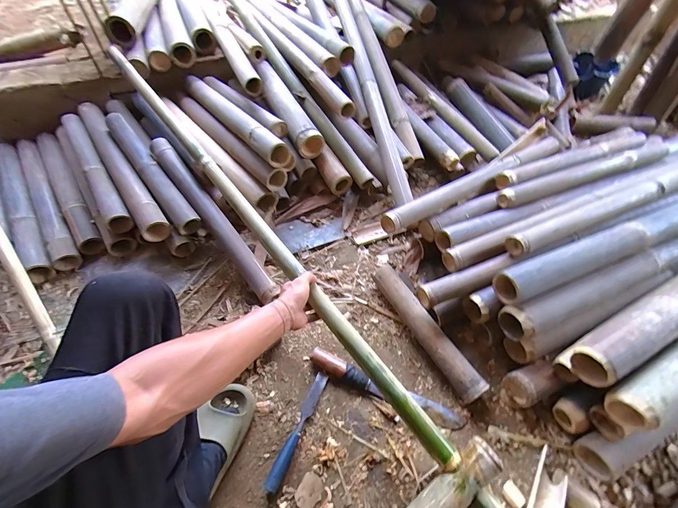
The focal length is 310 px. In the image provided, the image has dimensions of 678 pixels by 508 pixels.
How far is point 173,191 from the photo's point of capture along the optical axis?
80.7 cm

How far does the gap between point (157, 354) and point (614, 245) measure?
89.2 centimetres

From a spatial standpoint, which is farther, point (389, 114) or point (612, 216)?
point (389, 114)

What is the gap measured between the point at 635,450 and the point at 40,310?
3.941ft

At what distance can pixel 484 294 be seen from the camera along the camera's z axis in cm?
69.4

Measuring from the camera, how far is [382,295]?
2.665ft

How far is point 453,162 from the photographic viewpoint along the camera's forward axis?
101.8cm

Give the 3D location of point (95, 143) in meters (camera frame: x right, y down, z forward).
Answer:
(-0.705, -0.321, 0.909)

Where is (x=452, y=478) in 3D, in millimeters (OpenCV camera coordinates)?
(180, 358, 500)

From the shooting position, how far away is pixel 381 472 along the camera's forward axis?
590 mm

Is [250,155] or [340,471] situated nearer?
[340,471]

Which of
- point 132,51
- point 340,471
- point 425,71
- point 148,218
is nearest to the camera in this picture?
point 340,471

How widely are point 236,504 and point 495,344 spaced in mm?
610

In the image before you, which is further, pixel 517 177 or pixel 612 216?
pixel 517 177

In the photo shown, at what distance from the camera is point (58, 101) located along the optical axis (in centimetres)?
98.0

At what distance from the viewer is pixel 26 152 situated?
0.974m

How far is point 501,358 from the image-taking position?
0.711 meters

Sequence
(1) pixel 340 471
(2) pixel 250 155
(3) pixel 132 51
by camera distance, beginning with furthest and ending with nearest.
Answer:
1. (3) pixel 132 51
2. (2) pixel 250 155
3. (1) pixel 340 471

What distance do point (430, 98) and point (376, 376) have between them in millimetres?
1074

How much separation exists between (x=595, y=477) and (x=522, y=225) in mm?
525

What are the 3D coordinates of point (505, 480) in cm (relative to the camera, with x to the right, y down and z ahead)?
(31.4, 42.7, 59.3)

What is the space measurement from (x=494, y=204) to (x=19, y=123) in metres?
1.479

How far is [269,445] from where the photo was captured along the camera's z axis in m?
0.619
